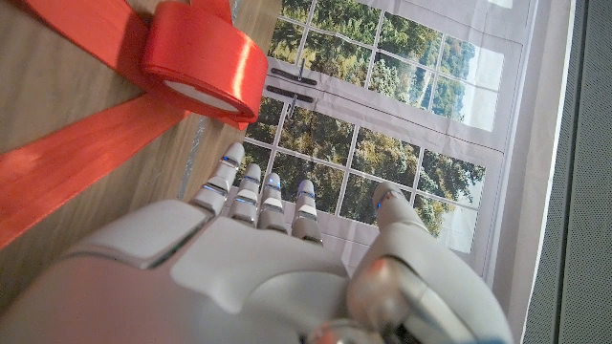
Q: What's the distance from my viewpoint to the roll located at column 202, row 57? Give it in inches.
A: Around 5.5 inches
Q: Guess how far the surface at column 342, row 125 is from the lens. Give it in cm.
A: Around 57.0 centimetres
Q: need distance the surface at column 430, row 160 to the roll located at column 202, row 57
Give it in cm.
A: Around 61.6 centimetres
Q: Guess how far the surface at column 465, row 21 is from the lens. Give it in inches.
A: Around 25.4 inches
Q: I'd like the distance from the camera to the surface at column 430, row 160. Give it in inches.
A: Around 23.6 inches
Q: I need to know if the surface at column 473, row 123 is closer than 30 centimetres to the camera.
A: No
